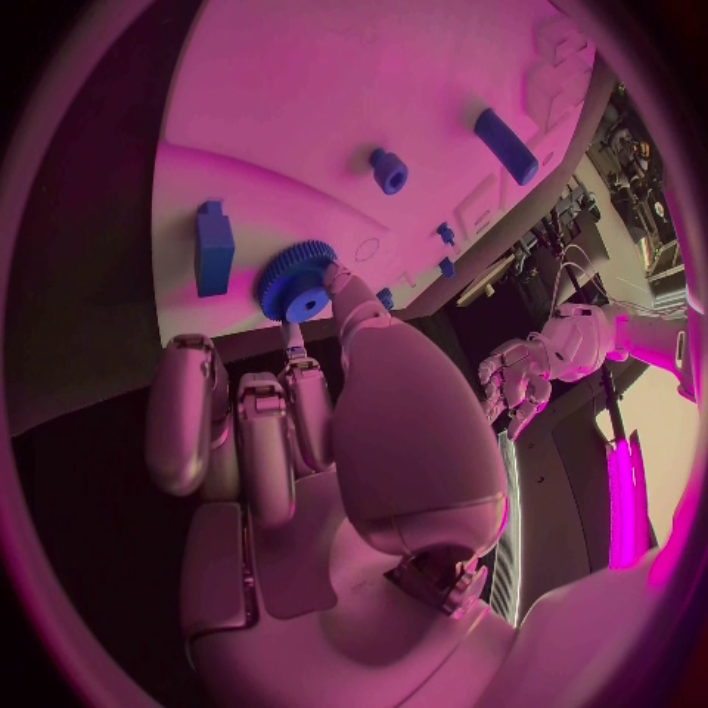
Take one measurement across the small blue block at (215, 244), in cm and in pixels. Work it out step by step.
Real span ≈ 3.2 cm
Endpoints: (215, 201), (215, 295)
Span in pixels = 295 - 201 = 94 px
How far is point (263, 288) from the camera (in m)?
0.115
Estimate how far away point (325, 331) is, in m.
0.268
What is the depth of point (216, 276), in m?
0.063
